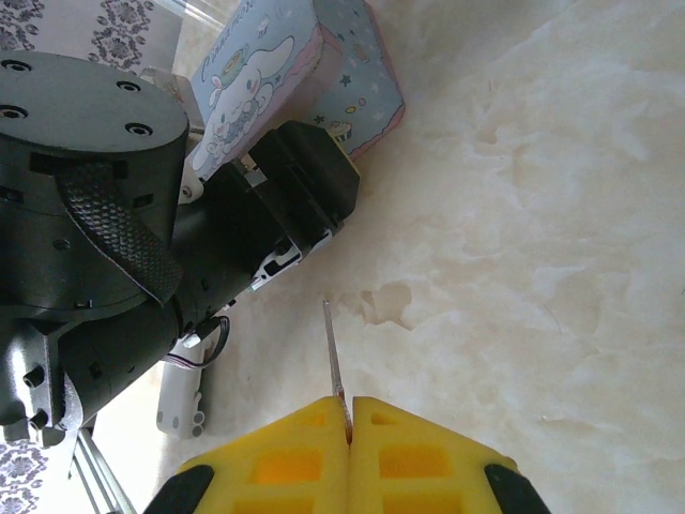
In this image, the spot at (456, 197) is behind the spot at (627, 205) by roughly 6.1 centimeters.
The distance from the camera to the spot at (66, 278) is 12.2 centimeters.
The depth of the spot at (617, 211) is 17.3 centimeters.
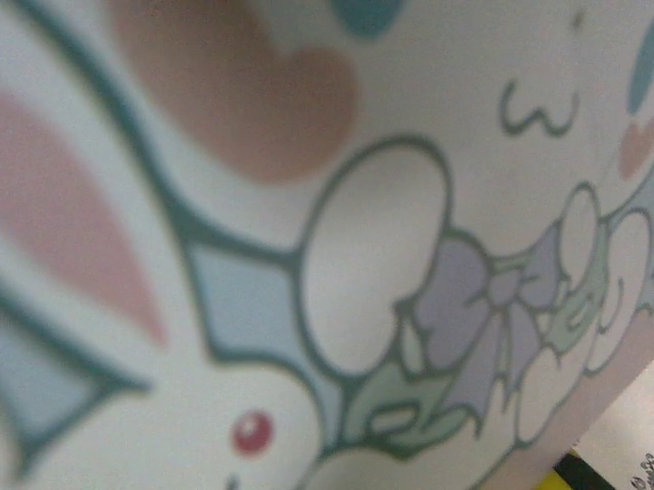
The distance from the camera to the spot at (590, 441) is 52.5 centimeters.
The depth of the spot at (644, 376) is 52.7 centimeters.
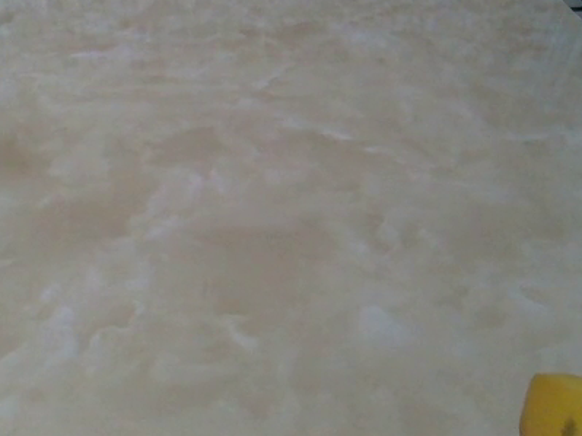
The distance from the camera to the spot at (149, 419) is 18.2 centimeters.
The depth of the spot at (219, 239) is 23.3 centimeters.
